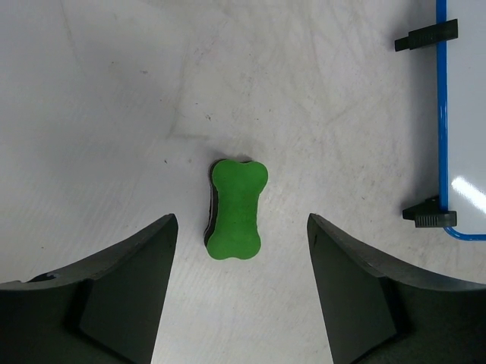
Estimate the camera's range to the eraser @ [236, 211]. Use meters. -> 0.208
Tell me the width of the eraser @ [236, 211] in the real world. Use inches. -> 1.3
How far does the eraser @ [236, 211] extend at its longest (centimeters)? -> 6.8
